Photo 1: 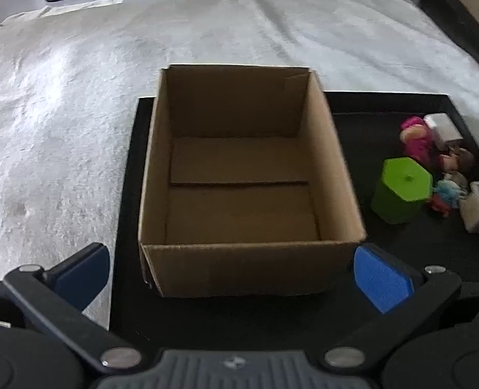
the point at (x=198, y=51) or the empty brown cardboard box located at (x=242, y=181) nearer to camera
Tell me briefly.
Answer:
I'd say the empty brown cardboard box located at (x=242, y=181).
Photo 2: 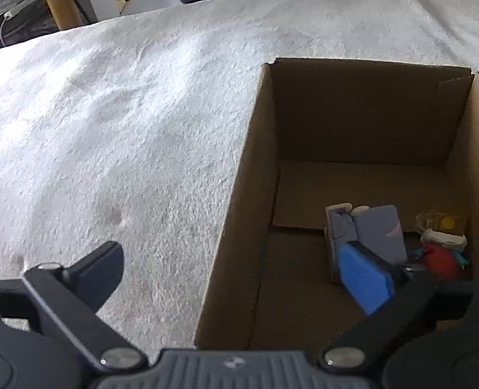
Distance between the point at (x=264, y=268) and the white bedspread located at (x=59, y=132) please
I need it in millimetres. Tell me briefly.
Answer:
approx 315 millimeters
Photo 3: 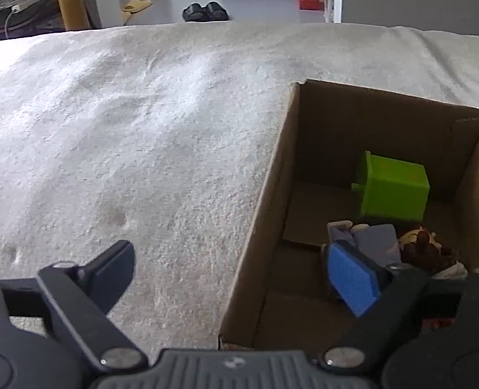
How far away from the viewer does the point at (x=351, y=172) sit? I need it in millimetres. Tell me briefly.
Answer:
The point at (x=351, y=172) sits about 277 millimeters away.
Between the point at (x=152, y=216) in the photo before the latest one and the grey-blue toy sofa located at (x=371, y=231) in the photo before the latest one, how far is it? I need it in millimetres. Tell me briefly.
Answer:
My estimate is 168 millimeters.
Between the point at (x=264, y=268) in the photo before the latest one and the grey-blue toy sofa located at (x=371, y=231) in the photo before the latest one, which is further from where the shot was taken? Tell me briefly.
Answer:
I'd go with the point at (x=264, y=268) in the photo before the latest one.
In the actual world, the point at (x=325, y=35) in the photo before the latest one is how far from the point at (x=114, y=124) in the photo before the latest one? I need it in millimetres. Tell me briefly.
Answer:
Close to 291 millimeters.
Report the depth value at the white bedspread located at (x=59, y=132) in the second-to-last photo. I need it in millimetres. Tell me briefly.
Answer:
Roughly 415 millimeters from the viewpoint.
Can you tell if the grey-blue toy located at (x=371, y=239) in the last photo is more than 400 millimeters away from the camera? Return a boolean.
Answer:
False
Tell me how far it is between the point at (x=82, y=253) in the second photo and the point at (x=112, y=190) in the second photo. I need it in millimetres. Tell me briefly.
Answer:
The distance is about 66 millimeters.
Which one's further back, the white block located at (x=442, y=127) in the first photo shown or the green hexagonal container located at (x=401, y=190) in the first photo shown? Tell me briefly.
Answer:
The white block is the farther one.
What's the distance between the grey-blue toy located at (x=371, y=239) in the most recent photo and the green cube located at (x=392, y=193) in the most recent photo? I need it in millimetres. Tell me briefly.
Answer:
Close to 41 millimeters.
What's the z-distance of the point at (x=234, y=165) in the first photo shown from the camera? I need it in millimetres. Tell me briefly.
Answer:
Maybe 365 millimeters.
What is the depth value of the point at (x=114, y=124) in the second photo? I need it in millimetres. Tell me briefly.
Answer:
I'd say 399 millimeters.
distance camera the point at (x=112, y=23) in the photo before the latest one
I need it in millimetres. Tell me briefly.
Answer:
Maybe 637 millimeters.
